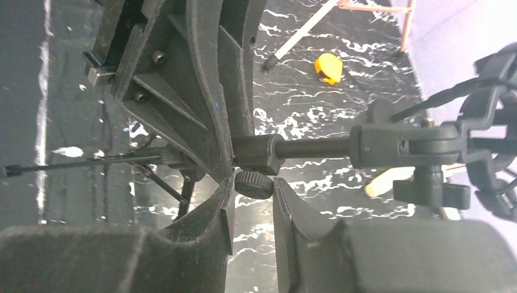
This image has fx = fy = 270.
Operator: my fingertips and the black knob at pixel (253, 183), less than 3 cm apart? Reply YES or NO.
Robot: YES
